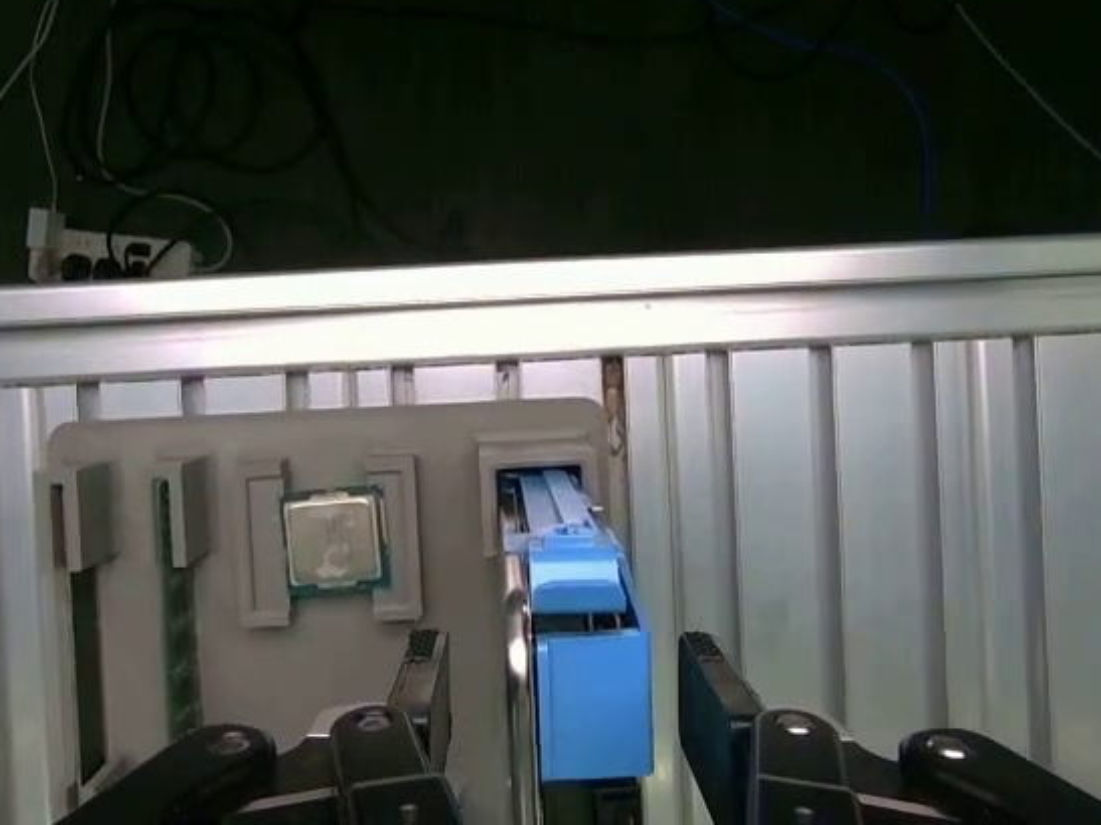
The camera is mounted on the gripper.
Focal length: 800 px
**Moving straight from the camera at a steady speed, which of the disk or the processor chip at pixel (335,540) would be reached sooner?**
the disk

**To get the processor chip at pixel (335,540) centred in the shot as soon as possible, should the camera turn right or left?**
left

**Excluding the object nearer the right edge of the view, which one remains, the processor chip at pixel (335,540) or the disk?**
the processor chip

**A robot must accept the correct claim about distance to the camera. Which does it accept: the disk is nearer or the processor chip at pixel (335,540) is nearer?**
the disk is nearer

